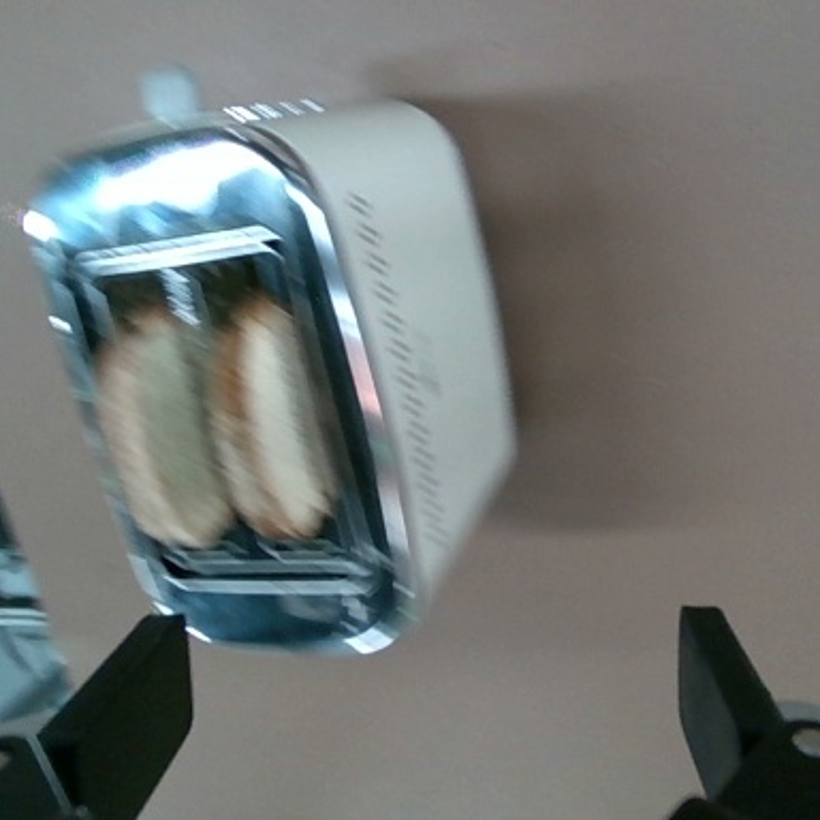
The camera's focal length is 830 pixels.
Is the toaster too wide to grasp if the fingers open to 10 cm? (Y/N)
Answer:
Y
Which direction must the toaster be moved, horizontally, to be centred in the photograph?
Answer:
right
